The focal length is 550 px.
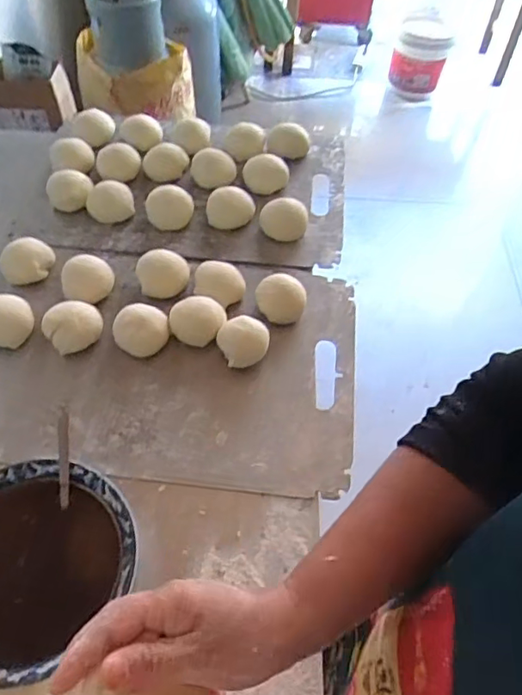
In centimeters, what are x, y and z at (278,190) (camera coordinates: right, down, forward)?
(2.5, -23.0, 80.3)

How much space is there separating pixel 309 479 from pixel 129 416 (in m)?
0.202

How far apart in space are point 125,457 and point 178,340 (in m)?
0.149

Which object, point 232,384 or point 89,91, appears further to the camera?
point 89,91

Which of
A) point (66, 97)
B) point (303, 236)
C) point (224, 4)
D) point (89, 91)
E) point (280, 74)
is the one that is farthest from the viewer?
point (280, 74)

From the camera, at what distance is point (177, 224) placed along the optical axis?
0.752 m

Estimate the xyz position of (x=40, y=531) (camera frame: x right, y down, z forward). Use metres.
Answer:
(-0.212, 0.177, 0.525)

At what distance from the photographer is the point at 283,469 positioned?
0.553 meters

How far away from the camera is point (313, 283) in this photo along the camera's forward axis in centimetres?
70.5

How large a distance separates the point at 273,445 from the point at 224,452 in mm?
52

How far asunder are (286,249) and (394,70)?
2299 mm

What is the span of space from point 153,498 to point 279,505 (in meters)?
0.124

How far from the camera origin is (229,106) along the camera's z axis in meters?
2.393

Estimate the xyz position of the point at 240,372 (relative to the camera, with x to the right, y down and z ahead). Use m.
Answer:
(-0.023, 0.028, 0.619)

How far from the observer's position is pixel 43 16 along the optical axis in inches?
59.81

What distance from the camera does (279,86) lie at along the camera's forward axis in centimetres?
259.7

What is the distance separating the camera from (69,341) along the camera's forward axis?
2.011 feet

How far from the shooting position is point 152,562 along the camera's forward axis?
1.642 feet

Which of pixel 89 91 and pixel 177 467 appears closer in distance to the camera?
pixel 177 467

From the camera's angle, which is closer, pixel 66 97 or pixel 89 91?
pixel 66 97

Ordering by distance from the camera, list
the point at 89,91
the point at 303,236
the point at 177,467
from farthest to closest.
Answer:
1. the point at 89,91
2. the point at 303,236
3. the point at 177,467

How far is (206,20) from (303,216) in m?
1.489

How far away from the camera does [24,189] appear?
787 millimetres
